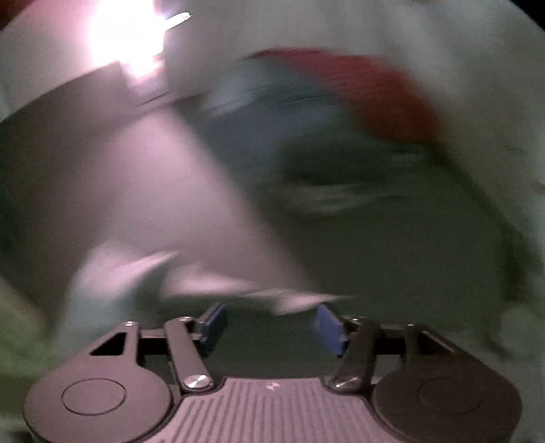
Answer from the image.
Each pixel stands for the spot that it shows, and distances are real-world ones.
(1) Find the distance between point x=108, y=242 and point x=423, y=233. Roughly is fine.
Solution: around 0.41 meters
(2) the depth at point x=387, y=391? Roughly is fine.
Solution: around 0.05 meters
(3) camera to point x=423, y=233 distance pls
Roughly is fine.
Solution: around 0.33 meters
(4) Quick one: depth of point x=77, y=219? Roughly is fine.
Solution: around 0.24 meters
(5) Tell me the distance between the camera and point x=92, y=241. Roughly is fine.
Solution: around 0.23 meters
(6) Assess if point x=108, y=242 is at a larger distance from the camera than point x=475, y=321. True or false?
Solution: false
